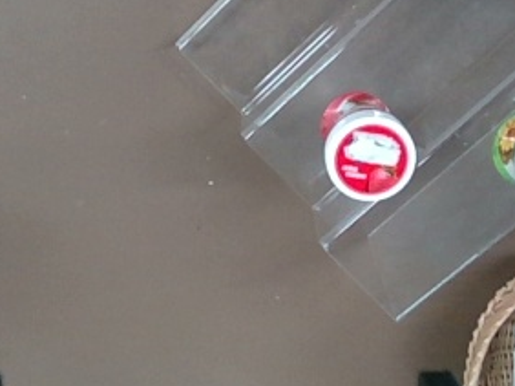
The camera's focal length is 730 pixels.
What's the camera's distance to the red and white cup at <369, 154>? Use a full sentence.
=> The camera's distance to the red and white cup at <369, 154> comes out to 385 mm.
